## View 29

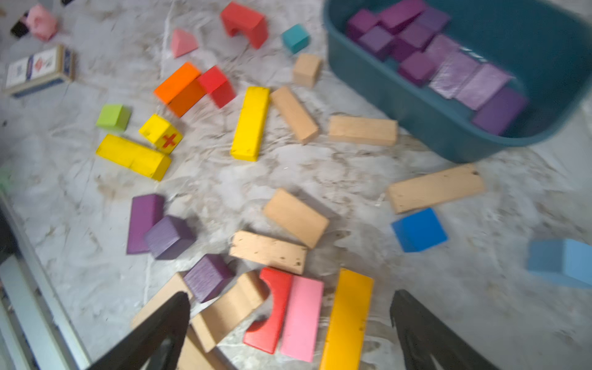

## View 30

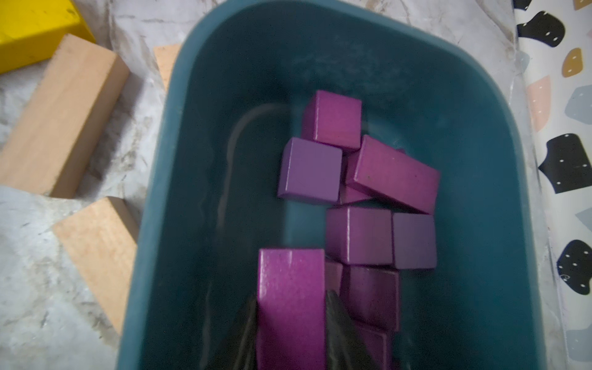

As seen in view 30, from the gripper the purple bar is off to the right.
